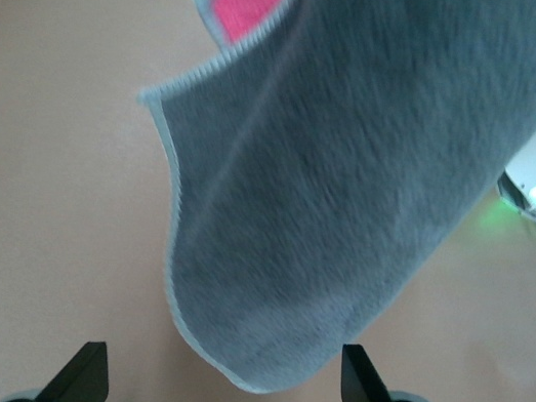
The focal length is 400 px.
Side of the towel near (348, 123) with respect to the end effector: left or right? Right
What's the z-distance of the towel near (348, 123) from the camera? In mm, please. 132 mm
